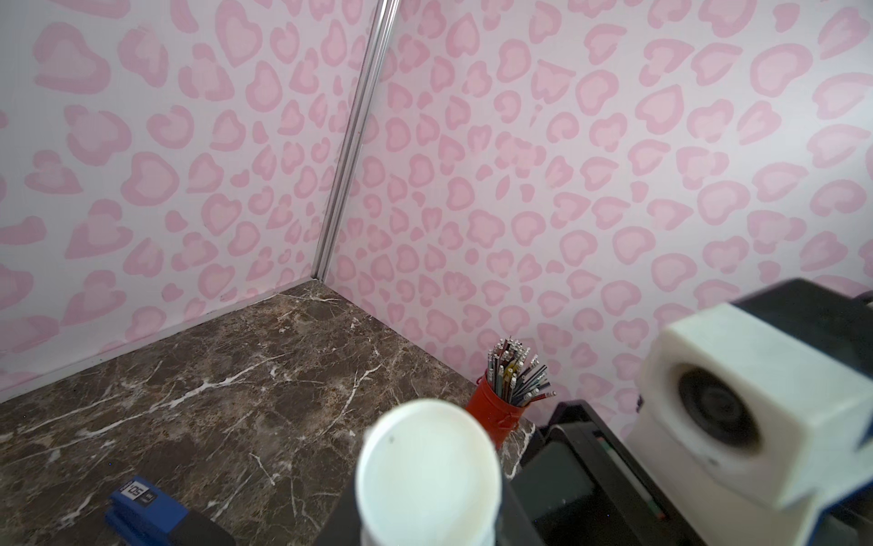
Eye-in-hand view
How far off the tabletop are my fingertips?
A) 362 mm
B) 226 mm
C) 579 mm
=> A) 362 mm
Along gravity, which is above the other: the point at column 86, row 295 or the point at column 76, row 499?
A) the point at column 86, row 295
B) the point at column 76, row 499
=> A) the point at column 86, row 295
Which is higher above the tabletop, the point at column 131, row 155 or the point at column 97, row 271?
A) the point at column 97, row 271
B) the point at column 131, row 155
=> B) the point at column 131, row 155
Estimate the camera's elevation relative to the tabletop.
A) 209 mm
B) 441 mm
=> B) 441 mm
